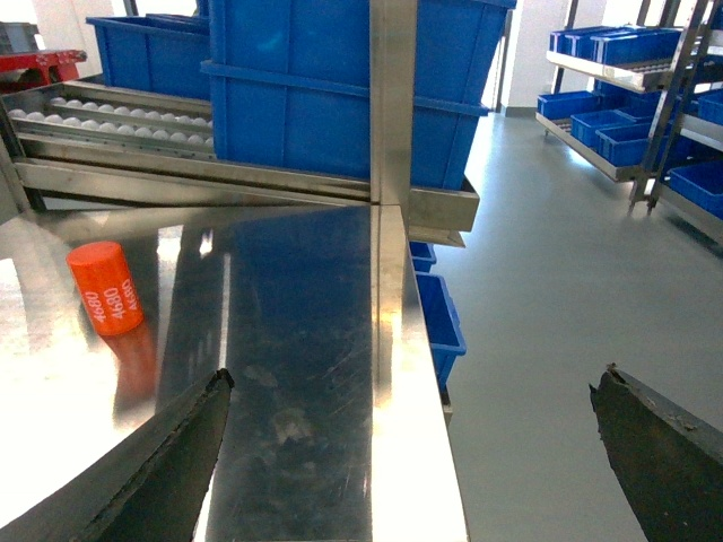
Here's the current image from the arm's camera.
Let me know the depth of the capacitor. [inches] Roughly 16.7 in
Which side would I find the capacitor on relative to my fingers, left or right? Left
